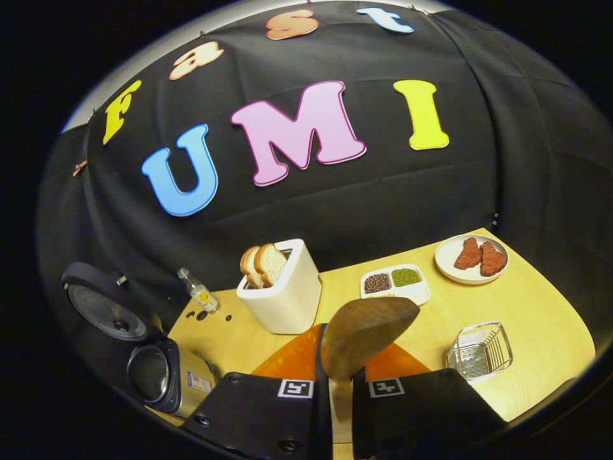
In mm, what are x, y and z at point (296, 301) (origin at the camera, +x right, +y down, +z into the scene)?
(-24, 165, 396)

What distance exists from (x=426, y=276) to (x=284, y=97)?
704mm

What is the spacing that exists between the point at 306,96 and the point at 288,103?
0.196 feet

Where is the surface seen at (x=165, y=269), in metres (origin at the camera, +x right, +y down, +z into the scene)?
(-0.615, 0.179, 0.706)

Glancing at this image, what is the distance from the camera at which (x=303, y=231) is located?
2.177ft

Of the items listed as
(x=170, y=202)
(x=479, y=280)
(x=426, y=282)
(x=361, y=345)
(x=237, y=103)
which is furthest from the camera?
(x=170, y=202)

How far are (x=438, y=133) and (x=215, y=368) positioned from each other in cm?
105.5

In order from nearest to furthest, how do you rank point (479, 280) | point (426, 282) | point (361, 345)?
point (361, 345), point (479, 280), point (426, 282)

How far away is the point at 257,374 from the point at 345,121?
2.142ft

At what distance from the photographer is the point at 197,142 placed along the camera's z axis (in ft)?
1.799

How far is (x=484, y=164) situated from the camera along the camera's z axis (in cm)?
55.2

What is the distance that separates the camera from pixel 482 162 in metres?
0.550

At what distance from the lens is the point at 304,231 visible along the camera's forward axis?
0.664m

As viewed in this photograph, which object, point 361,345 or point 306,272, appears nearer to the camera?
point 361,345

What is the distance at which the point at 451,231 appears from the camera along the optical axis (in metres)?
0.673

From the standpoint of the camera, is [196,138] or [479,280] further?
[196,138]

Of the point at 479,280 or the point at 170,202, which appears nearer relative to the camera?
the point at 479,280

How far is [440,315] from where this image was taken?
316mm

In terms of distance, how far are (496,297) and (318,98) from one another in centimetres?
75.5

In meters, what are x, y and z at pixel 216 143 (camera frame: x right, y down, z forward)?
(-0.295, -0.307, 0.552)

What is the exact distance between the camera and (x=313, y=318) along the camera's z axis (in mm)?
435

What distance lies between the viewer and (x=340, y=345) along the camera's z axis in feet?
0.214

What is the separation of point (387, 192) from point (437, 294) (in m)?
0.392
